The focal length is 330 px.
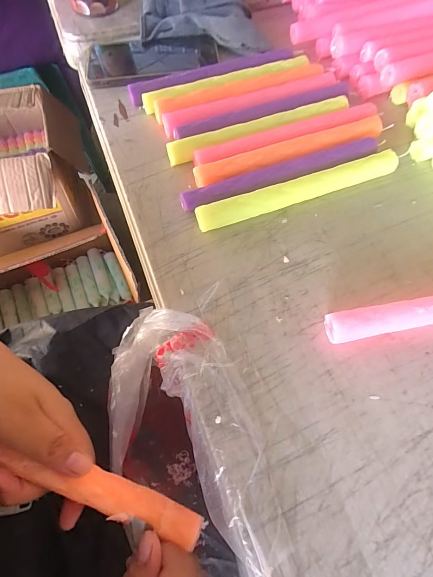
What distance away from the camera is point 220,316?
26.1cm

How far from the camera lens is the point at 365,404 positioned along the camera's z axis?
22.7cm

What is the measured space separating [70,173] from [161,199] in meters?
0.576

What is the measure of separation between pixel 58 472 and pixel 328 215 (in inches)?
11.42

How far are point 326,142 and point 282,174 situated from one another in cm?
6.3

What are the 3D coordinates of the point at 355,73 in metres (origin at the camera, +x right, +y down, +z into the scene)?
(0.159, -0.247, 0.384)

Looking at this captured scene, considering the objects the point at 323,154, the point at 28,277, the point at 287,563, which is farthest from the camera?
the point at 28,277

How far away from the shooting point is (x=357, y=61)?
1.259 feet

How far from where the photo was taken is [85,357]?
0.354 metres

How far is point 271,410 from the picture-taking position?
228 mm

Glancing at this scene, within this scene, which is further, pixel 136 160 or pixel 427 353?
pixel 136 160

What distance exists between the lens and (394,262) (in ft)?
0.916

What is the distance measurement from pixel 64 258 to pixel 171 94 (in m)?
0.653

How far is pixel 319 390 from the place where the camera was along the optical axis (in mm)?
233

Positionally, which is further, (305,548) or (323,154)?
(323,154)

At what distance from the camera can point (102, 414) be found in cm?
34.2

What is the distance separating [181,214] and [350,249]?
0.154m

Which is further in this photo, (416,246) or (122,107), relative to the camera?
(122,107)

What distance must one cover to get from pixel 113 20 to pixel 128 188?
31.2 centimetres

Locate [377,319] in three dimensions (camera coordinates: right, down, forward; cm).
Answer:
(11.3, 2.2, 23.4)

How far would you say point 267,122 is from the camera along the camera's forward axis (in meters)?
0.337

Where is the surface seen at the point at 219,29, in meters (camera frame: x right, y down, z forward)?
(0.004, -0.321, 0.415)

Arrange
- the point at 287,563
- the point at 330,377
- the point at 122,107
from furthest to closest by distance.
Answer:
the point at 122,107 → the point at 330,377 → the point at 287,563
